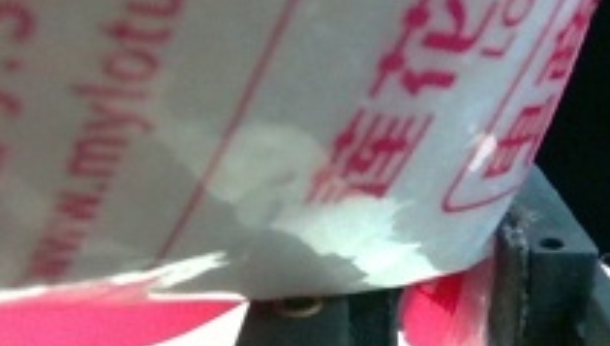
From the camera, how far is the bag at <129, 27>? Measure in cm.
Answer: 4.8cm.
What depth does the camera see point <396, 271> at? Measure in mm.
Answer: 80mm.
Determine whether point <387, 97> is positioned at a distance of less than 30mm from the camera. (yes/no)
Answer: No.
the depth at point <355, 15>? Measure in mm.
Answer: 53mm.
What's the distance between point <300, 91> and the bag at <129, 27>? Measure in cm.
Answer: 1.6cm.
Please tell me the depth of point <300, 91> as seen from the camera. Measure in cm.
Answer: 5.7cm.
